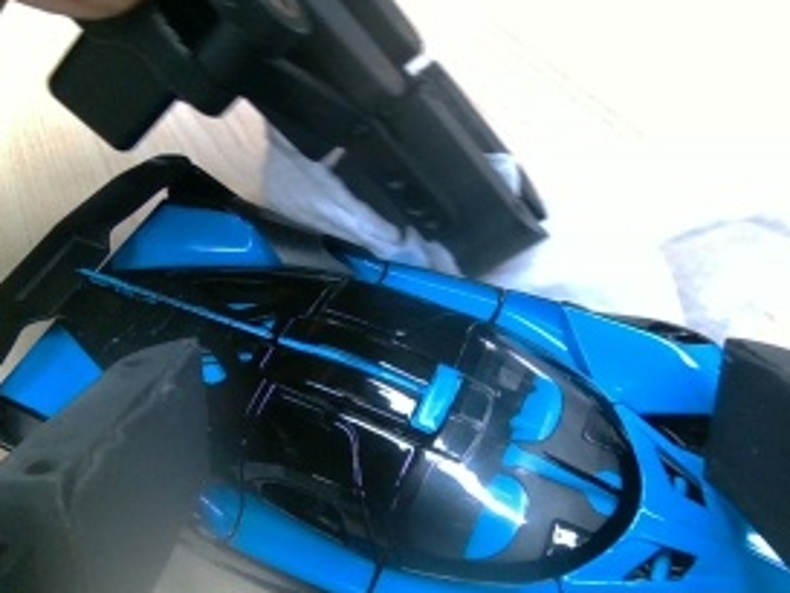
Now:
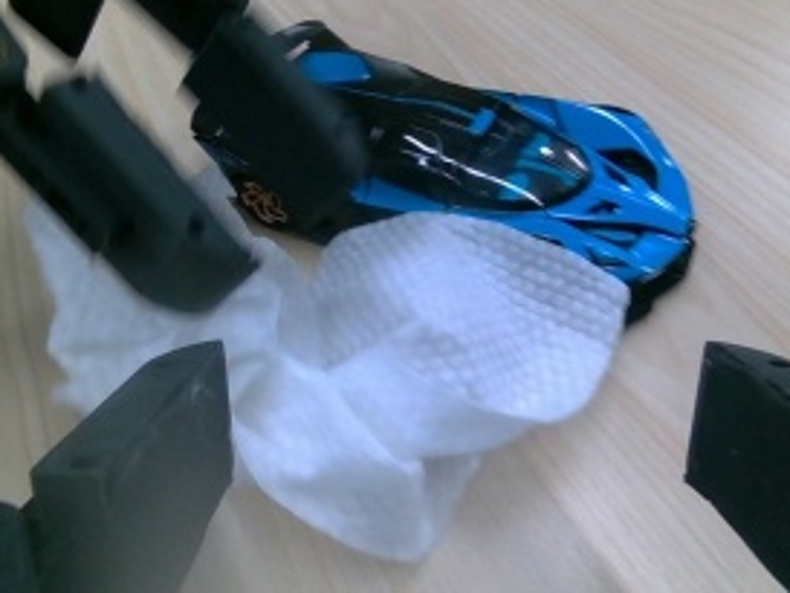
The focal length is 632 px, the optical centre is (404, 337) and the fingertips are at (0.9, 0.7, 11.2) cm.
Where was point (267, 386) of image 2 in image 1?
out of view
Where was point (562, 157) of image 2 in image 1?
[584, 439]
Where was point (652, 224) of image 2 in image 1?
out of view
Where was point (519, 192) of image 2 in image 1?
[507, 527]
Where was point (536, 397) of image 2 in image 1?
out of view
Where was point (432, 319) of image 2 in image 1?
out of view
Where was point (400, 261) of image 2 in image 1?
out of view
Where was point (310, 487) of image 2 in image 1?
out of view
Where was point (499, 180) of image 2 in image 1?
[470, 504]
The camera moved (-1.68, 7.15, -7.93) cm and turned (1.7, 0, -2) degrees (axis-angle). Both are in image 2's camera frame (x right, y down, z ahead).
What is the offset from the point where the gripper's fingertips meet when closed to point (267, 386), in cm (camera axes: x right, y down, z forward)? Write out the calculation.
Match in image 1: out of view, so can't triangulate
Depth ≈ 12.4 cm
Right of the camera = (x − centre x) × depth ÷ focal length = (267 − 404) × 12.4 ÷ 632 = -2.7 cm
Down from the camera = (y − centre y) × depth ÷ focal length = (386 − 337) × 12.4 ÷ 632 = 1.0 cm
From the fingertips = (right, down, depth) − fingertips = (-2.7, 1.0, 12.4) − (0.9, 0.7, 11.2) = (-3.6, 0.3, 1.2) cm
Is that point where the fingertips would close? maybe
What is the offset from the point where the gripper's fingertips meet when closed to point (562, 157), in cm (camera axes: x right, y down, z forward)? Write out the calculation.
Match in image 1: (584, 439)
Lens distortion: small
Corrected for the turn = (584, 439) rotated by (-1.7, 0, 2) degrees = (581, 465)
Parallax in y = 465 − 157 = 308 px
Pixels from centre = 465 − 337 = 128 px
Depth = (focal length × move down − pixels from centre × move ahead) ÷ parallax = (632 × 7.15 − 128 × (-7.93)) ÷ 308 = (4518.8 − (-1015.04)) ÷ 308 = 5533.84 ÷ 308 = 18.0 cm
Right of the camera = (x − centre x) × depth ÷ focal length = (562 − 404) × 18.0 ÷ 632 = 4.5 cm
Down from the camera = (y − centre y) × depth ÷ focal length = (157 − 337) × 18.0 ÷ 632 = -5.1 cm
From the fingertips = (right, down, depth) − fingertips = (4.5, -5.1, 18.0) − (0.9, 0.7, 11.2) = (3.6, -5.8, 6.8) cm
Is that point where the fingertips would close? no
